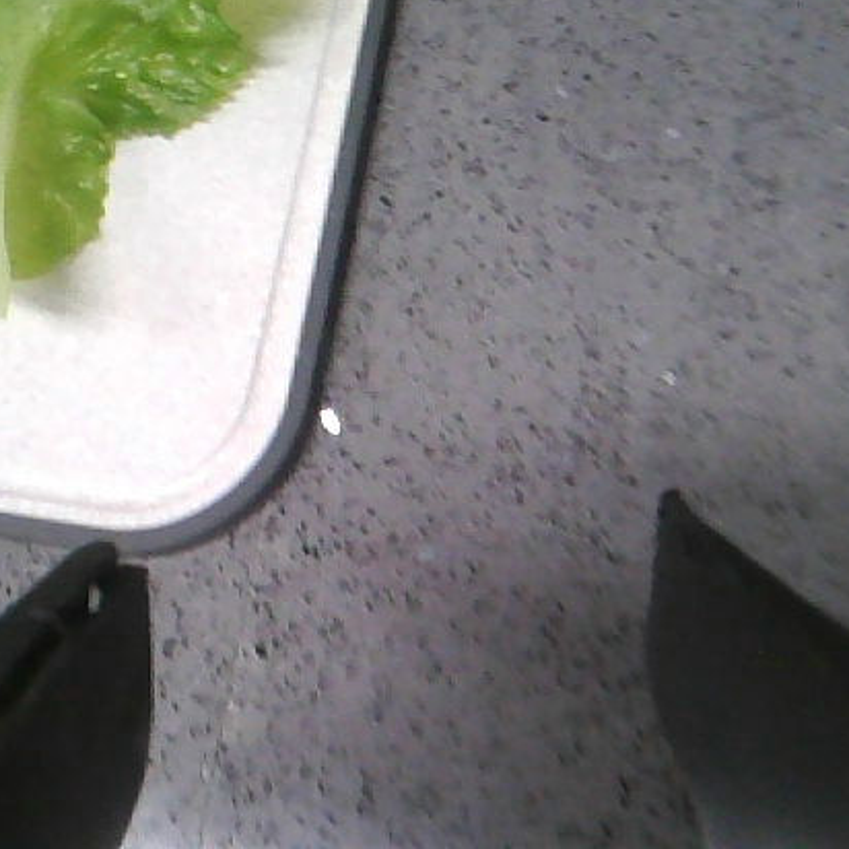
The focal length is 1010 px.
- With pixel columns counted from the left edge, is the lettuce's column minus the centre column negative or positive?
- negative
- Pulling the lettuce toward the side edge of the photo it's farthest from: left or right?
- right
